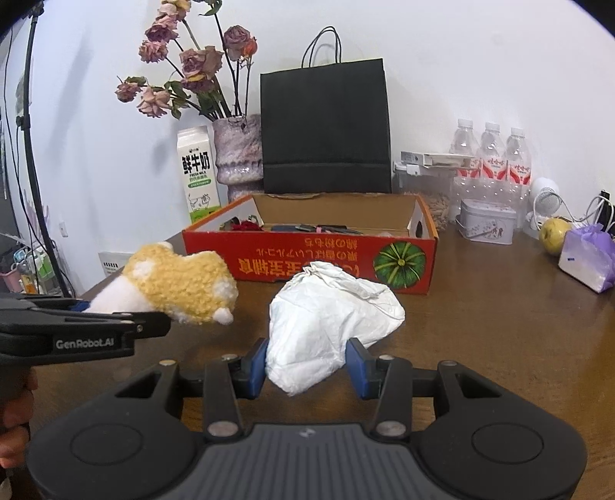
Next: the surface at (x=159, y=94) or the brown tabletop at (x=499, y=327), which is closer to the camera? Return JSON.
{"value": "brown tabletop at (x=499, y=327)"}
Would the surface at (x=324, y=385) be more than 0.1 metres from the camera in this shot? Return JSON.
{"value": true}
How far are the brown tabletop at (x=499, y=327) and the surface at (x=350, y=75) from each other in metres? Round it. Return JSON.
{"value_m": 0.46}
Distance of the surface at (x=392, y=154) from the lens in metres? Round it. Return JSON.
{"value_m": 0.56}
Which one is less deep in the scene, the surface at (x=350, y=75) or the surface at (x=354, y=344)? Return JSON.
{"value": "surface at (x=354, y=344)"}
